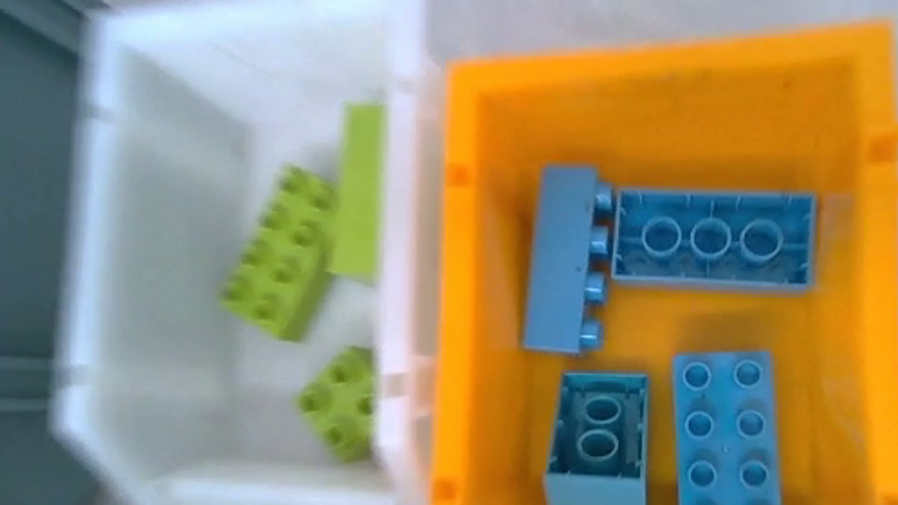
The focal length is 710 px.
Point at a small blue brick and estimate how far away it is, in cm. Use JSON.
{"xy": [597, 462], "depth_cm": 22.8}
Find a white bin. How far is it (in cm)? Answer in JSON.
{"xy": [208, 92], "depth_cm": 27.4}
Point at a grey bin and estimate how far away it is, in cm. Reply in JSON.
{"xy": [4, 11], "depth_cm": 24.2}
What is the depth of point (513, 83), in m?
0.201
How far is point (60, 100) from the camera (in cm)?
27.1
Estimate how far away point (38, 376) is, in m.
0.258
